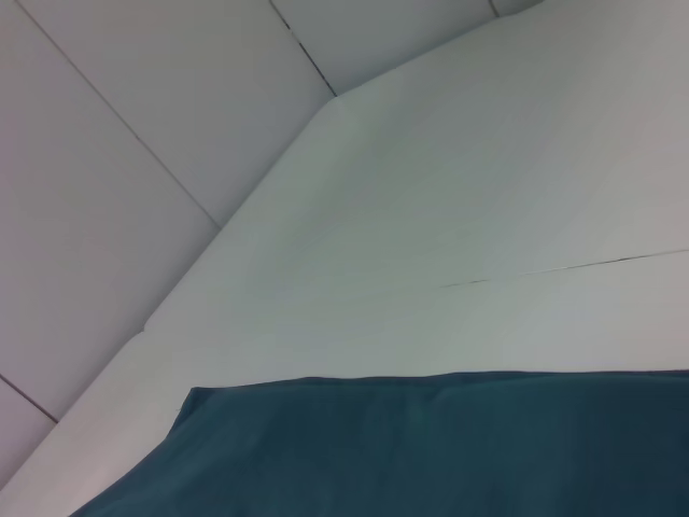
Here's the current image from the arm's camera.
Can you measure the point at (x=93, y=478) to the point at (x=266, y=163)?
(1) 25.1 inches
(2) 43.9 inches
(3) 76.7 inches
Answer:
(1)
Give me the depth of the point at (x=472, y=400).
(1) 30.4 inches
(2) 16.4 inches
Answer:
(2)
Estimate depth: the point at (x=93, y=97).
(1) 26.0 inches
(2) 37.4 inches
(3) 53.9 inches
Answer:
(2)
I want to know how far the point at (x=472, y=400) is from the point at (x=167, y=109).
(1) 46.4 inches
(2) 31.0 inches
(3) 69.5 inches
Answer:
(2)
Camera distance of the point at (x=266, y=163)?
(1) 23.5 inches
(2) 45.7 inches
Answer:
(2)
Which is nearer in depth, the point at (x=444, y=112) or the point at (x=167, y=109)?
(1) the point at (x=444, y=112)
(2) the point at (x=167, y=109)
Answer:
(1)
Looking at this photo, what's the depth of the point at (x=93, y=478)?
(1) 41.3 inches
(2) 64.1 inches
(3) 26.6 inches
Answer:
(3)
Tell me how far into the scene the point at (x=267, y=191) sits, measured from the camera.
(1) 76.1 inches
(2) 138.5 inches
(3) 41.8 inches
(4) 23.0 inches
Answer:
(3)
